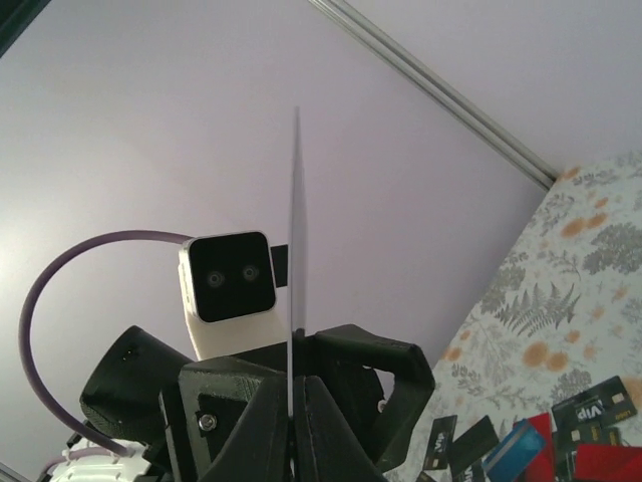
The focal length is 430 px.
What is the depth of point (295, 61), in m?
0.803
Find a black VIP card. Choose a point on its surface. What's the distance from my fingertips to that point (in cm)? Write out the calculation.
Where the fingertips would meet: at (297, 398), depth ≈ 9.5 cm
Black VIP card: at (601, 406), depth ≈ 46.9 cm
Ahead = object depth − fingertip depth = 46.9 − 9.5 = 37.4 cm
Right of the fingertips ≈ 34.2 cm
Down from the fingertips ≈ 14.3 cm
Total distance = √(ahead² + right² + down²) = √(37.4² + 34.2² + 14.3²) = 52.7 cm
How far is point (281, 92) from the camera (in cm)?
79.9
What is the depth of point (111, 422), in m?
0.258
